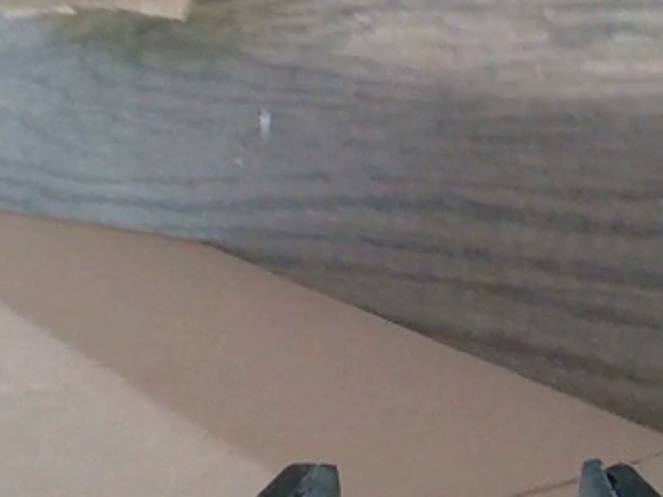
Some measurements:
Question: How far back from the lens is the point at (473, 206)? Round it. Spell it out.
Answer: Twenty-five centimetres

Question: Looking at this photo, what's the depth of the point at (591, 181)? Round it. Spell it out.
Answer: Twenty-three centimetres

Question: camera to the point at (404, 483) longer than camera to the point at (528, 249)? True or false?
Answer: False

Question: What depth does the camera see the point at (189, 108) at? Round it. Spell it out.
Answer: Thirty-four centimetres

